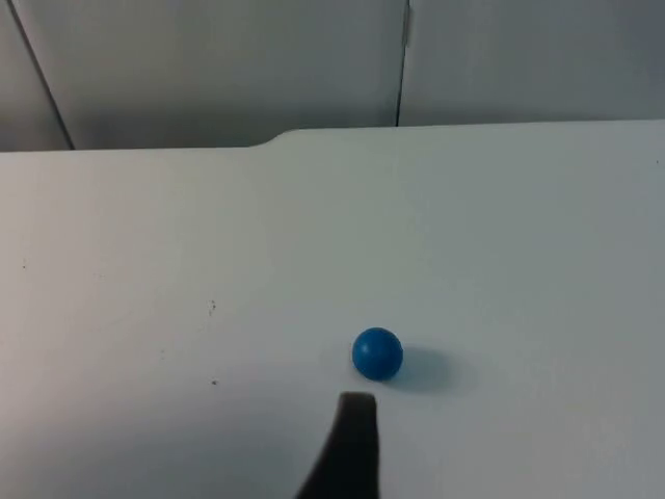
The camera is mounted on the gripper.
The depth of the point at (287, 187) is 68.8 cm.
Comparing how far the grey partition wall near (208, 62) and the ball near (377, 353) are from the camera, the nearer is the ball.
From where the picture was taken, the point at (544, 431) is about 50.6 cm away.
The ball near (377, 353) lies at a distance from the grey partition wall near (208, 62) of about 41.9 cm.
